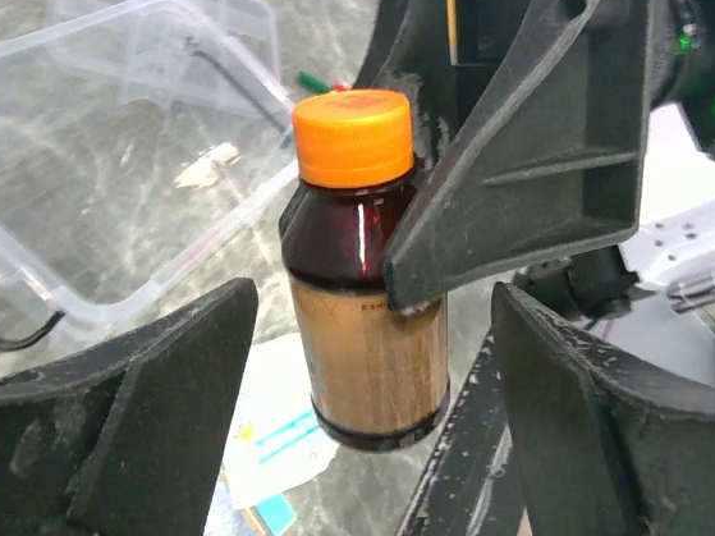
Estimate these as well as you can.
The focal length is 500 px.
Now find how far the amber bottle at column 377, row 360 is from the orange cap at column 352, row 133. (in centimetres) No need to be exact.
6 centimetres
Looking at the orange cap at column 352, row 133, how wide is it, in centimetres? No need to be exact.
3 centimetres
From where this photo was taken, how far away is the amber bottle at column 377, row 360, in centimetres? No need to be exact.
13 centimetres
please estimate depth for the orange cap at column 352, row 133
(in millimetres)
108 millimetres
